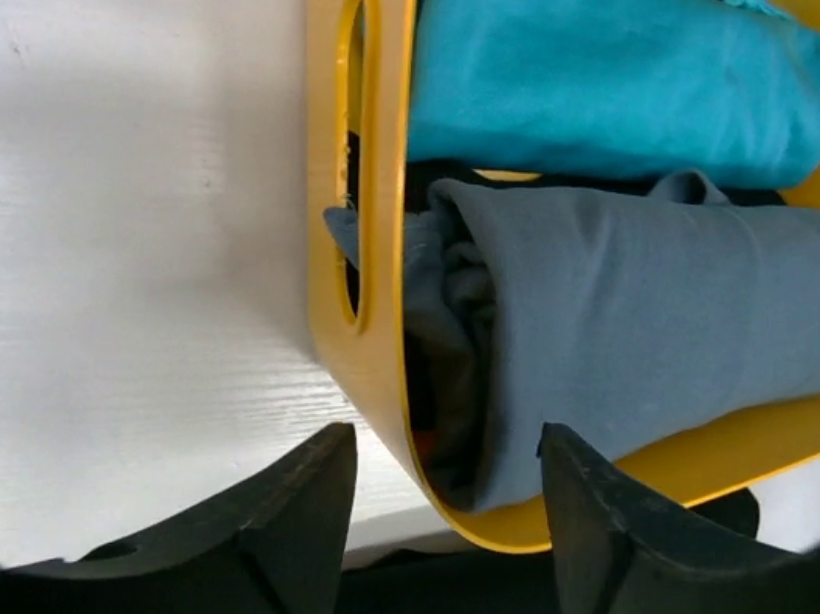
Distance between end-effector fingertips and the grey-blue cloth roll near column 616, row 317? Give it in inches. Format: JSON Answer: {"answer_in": 2.7}
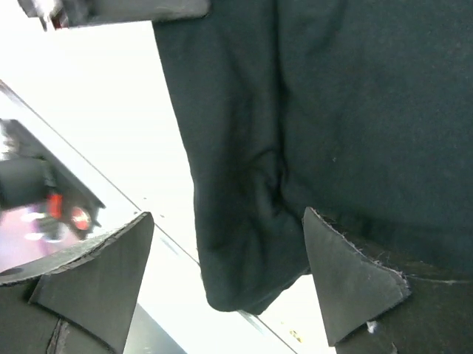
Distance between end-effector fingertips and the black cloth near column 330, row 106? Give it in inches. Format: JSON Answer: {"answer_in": 3.9}
